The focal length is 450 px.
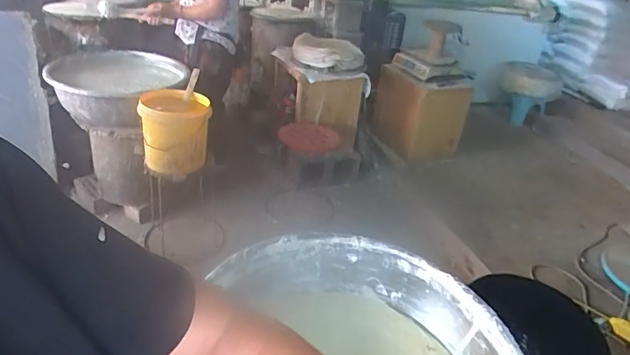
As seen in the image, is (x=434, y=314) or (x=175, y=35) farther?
(x=175, y=35)

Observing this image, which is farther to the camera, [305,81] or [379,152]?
[379,152]

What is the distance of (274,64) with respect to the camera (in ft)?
8.274

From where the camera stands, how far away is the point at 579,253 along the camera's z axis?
7.009 ft

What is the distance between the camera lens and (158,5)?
2005mm

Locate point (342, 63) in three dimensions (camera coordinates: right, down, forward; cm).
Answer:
(14.8, -61.1, 243.4)

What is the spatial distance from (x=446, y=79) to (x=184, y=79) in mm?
1459

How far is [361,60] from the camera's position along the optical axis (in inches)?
98.98

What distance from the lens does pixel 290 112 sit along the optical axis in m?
2.552

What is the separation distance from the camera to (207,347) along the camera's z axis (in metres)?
0.304

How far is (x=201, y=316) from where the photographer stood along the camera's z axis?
0.306 metres

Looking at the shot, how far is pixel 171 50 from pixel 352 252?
5.186 feet

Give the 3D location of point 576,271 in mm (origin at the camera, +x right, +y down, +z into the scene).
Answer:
(1232, 444, 2141)

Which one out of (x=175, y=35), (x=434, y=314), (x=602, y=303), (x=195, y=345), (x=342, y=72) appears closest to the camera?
(x=195, y=345)

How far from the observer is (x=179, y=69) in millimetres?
2089

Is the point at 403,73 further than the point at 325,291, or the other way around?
the point at 403,73

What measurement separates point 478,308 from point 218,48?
1687 millimetres

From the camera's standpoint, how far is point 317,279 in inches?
40.47

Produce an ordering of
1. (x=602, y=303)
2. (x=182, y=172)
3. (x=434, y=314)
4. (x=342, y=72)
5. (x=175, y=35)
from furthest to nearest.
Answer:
(x=342, y=72)
(x=175, y=35)
(x=602, y=303)
(x=182, y=172)
(x=434, y=314)

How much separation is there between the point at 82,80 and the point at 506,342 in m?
1.924

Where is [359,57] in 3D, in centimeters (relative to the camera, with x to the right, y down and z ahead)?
(24.4, -65.5, 248.3)

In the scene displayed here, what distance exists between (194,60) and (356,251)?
1430 mm

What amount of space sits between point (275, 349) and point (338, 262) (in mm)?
712
